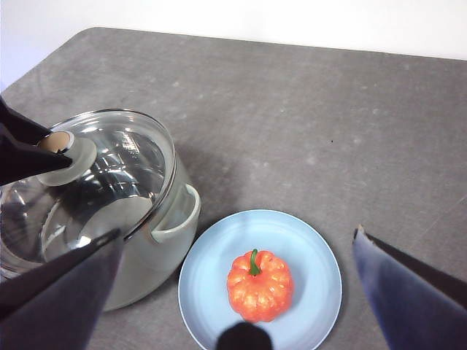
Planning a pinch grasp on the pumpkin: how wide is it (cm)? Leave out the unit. 7.5
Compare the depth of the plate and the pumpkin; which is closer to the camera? pumpkin
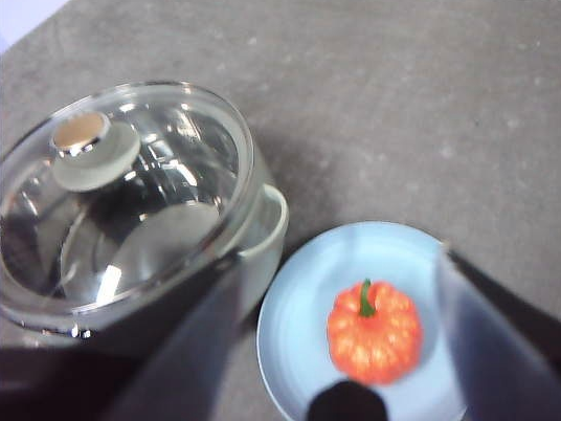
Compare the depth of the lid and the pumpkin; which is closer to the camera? pumpkin
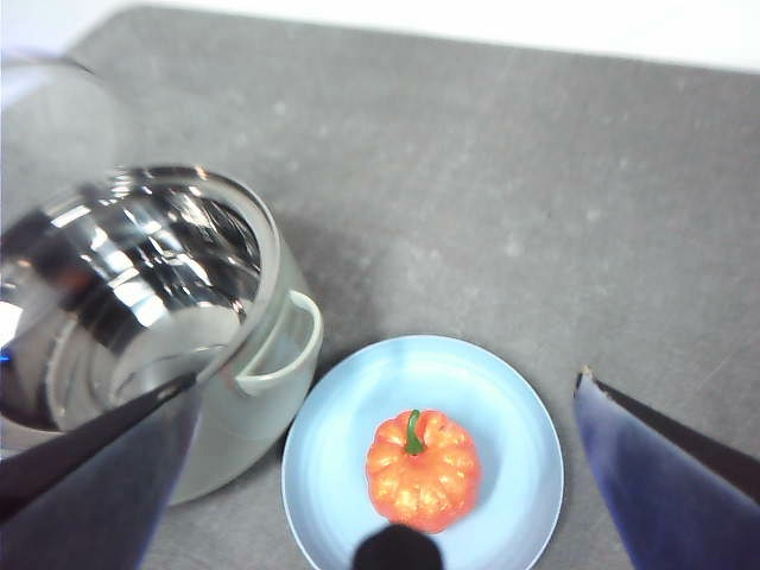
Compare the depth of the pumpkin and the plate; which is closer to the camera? pumpkin
